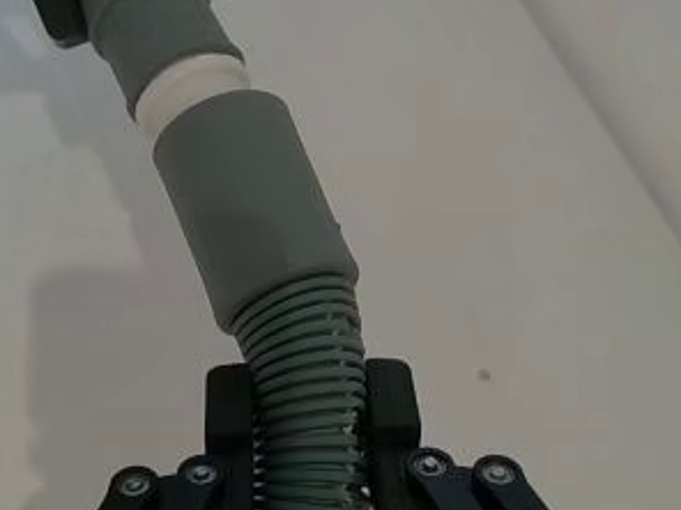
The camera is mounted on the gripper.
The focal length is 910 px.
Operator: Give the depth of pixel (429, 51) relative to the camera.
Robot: about 0.436 meters
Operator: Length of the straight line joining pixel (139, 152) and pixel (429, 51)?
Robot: about 0.166 meters
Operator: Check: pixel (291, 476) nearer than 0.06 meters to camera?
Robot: no
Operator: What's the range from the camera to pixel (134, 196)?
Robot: about 0.322 meters
